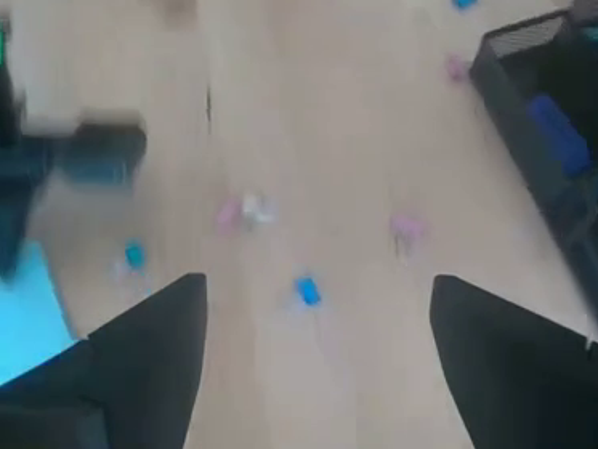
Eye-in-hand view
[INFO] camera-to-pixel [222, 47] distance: 14.5 in
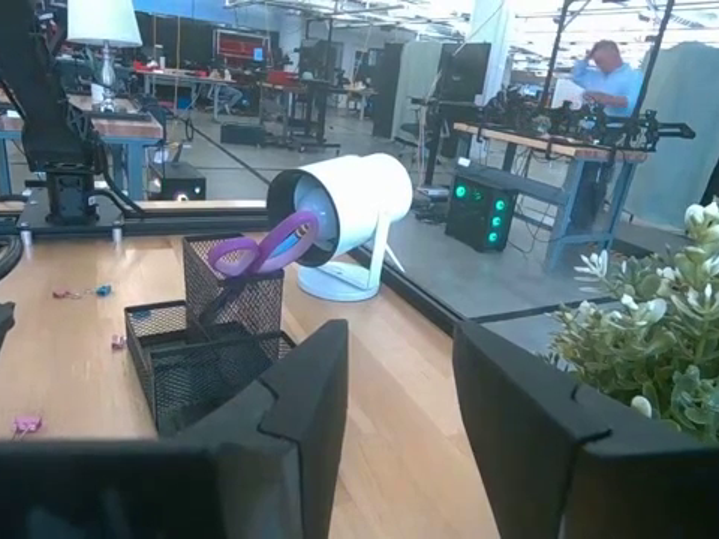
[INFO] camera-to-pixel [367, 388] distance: 16.6 in
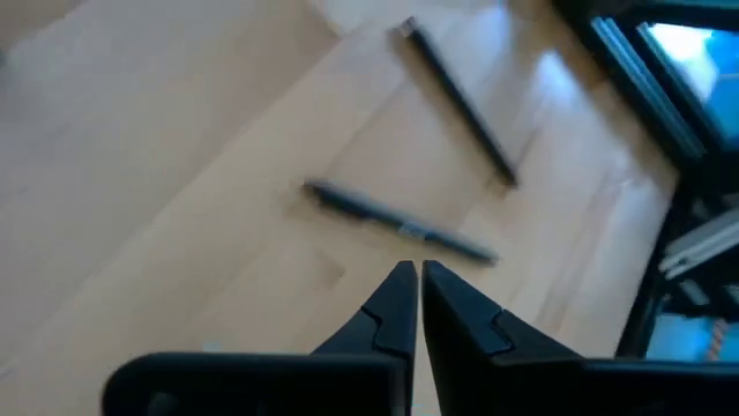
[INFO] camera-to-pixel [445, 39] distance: 10.7 in
